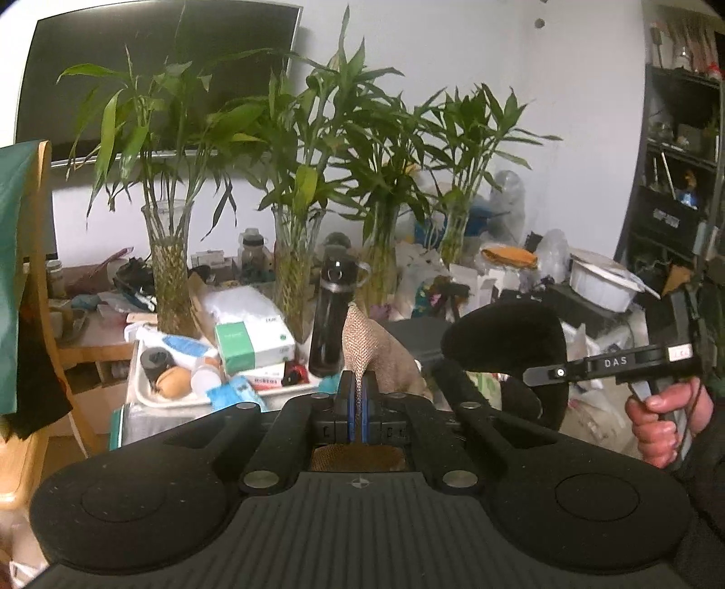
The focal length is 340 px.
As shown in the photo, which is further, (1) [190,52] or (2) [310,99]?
(1) [190,52]

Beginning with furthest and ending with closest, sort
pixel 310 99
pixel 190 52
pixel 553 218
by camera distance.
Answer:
1. pixel 553 218
2. pixel 190 52
3. pixel 310 99

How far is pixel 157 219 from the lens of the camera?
0.51m

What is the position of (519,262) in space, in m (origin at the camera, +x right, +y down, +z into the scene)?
(0.484, -0.120, 0.933)

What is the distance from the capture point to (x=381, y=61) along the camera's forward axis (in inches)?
40.22

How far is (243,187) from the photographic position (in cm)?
105.2

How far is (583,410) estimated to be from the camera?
59.2cm

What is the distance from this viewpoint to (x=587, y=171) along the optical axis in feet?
3.62

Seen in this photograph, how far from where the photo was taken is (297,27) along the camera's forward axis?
2.709ft

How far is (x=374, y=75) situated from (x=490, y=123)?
38.5 cm

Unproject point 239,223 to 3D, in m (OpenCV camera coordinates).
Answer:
(-0.410, -0.268, 1.077)

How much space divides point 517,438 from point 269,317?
0.58 m

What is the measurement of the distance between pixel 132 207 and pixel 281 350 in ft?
2.61

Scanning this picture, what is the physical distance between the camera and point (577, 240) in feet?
3.98

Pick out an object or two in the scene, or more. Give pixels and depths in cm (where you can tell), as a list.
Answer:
- earmuffs [508,340]: 28.0 cm
- black bottle [333,313]: 58.0 cm
- white tray [150,399]: 46.9 cm
- brown burlap pouch [376,349]: 14.0 cm
- wooden chair [41,290]

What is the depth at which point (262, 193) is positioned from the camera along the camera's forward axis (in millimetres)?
1081

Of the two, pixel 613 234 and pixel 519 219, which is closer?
pixel 613 234

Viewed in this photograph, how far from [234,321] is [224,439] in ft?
1.88
